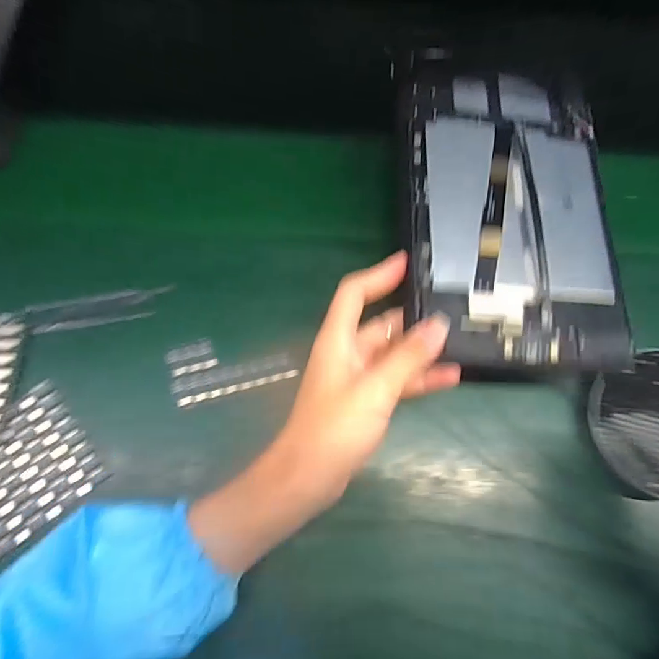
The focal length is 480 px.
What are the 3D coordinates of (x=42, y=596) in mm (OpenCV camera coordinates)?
(-146, 137, 252)

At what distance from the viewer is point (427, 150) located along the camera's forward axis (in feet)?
1.141

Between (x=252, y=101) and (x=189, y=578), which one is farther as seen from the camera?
(x=252, y=101)

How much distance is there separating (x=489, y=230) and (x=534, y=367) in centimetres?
10.0

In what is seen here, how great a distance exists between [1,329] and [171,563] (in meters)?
0.270

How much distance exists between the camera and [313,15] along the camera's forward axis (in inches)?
35.05

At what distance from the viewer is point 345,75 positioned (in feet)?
3.008

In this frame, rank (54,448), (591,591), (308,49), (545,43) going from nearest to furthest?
(591,591)
(54,448)
(545,43)
(308,49)

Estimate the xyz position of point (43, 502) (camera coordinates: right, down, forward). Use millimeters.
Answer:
(-211, 128, 366)

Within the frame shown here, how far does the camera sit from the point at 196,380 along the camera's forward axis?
391 millimetres

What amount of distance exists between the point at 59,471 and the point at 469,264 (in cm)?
33.9

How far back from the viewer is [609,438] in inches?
13.90

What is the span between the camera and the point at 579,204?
34.7cm

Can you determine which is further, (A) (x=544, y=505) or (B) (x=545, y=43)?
(B) (x=545, y=43)

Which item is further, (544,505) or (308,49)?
(308,49)

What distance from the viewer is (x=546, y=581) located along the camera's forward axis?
1.121 feet

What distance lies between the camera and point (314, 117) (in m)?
0.939

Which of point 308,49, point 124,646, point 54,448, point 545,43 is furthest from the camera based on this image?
point 308,49

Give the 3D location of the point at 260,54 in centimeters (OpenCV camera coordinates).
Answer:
(-12.4, -50.3, 90.2)

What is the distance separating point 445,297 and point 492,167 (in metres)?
0.118

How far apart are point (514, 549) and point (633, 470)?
0.107m

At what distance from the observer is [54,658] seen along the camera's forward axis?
0.815ft

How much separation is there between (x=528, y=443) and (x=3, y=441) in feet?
1.318
